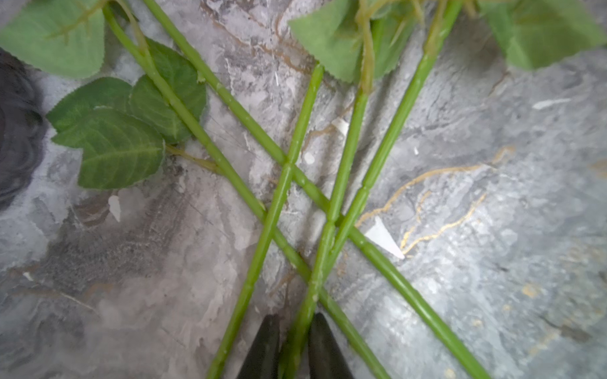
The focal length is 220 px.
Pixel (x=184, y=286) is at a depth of 10.2 cm.
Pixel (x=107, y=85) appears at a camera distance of 10.9 cm.
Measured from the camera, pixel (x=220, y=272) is 10.1 cm away.
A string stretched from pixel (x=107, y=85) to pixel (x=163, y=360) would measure 13.0 cm.
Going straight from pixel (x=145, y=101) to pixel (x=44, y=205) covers 7.9 cm.
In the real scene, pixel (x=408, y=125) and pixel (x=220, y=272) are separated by 10.4 cm, point to point.
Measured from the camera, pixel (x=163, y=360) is 10.1 cm away.
